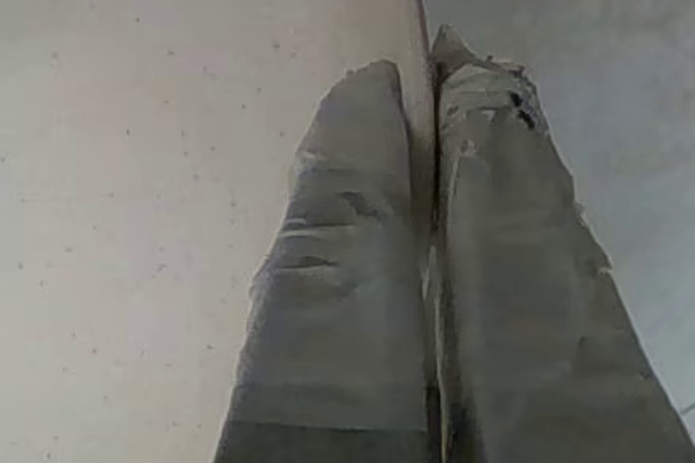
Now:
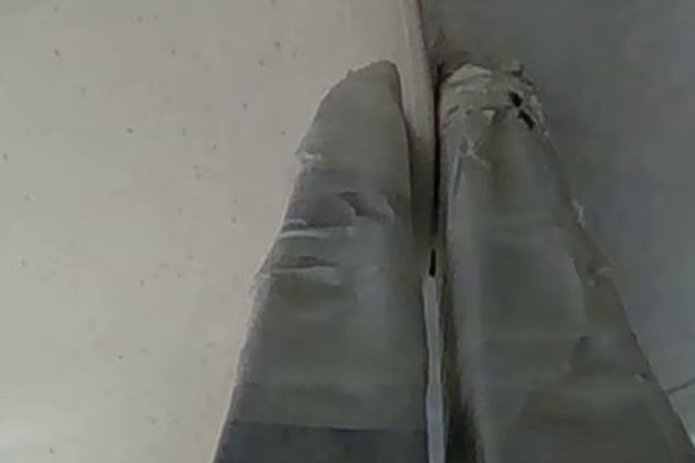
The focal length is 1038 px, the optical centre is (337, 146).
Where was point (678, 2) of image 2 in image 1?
[563, 89]
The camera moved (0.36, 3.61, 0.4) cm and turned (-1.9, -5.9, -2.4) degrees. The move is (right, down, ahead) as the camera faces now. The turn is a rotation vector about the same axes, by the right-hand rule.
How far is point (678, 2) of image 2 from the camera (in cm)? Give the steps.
Match in image 1: (563, 89)
Lens distortion: small
Without the rotation = (563, 89) rotated by (1.9, 5.9, 2.4) degrees = (682, 64)
Parallax in y = 64 - 2 = 62 px
Pixels from centre = 64 - 146 = -82 px
Depth = (focal length * move down - pixels from centre * move ahead) / parallax = (1038 * 3.61 - (-82) * 0.4) / 62 = (3747.18 - (-32.8)) / 62 = 3779.98 / 62 = 61.0 cm
